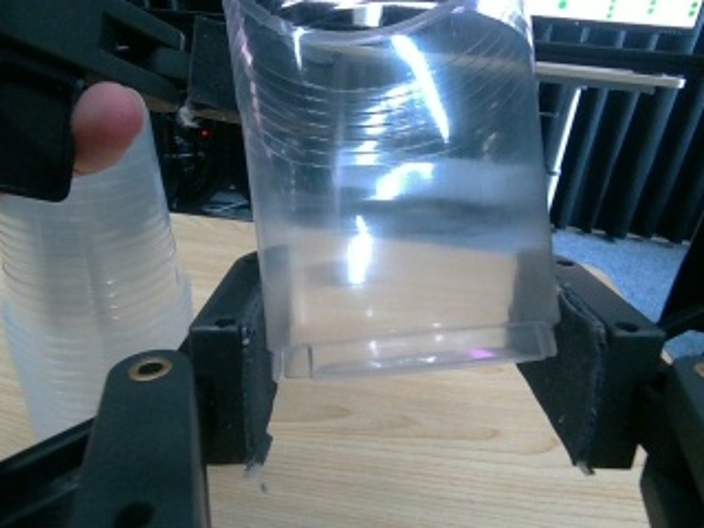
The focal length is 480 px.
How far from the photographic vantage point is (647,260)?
6.527 feet

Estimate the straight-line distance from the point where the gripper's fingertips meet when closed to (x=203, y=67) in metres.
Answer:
0.07

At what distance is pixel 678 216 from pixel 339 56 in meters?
2.50

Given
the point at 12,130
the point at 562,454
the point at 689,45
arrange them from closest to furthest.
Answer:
the point at 12,130 → the point at 562,454 → the point at 689,45

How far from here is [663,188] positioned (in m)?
2.04

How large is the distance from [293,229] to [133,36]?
0.07m

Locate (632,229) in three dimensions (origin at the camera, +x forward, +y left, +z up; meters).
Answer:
(2.161, -1.278, 0.155)

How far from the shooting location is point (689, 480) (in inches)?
2.51

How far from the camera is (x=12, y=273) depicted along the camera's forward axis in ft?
0.56

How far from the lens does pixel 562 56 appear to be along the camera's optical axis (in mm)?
1094

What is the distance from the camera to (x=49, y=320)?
17.7 cm

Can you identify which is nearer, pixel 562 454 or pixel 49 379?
pixel 49 379

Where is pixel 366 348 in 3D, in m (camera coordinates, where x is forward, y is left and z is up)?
(0.073, -0.002, -0.013)

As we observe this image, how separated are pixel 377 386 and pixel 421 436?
44 mm

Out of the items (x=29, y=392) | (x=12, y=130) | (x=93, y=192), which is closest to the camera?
(x=12, y=130)

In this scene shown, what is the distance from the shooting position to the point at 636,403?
0.238ft

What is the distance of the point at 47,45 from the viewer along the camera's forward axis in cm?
9.6

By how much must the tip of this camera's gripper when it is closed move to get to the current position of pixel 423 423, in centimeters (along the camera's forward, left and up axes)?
(15.8, -3.1, -8.4)

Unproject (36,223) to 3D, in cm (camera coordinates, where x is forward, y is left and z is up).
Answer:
(16.4, 10.9, 1.4)

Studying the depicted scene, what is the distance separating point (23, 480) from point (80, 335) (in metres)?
0.14

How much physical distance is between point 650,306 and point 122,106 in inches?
74.20

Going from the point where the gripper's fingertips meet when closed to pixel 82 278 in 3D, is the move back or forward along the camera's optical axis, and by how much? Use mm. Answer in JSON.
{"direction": "forward", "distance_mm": 64}

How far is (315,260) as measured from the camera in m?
0.08

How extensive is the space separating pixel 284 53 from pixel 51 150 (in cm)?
5.9

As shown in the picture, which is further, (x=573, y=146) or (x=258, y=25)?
(x=573, y=146)

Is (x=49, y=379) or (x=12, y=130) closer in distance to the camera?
(x=12, y=130)

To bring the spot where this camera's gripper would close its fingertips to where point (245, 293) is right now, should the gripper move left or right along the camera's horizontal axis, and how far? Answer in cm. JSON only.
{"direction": "left", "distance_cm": 2.7}
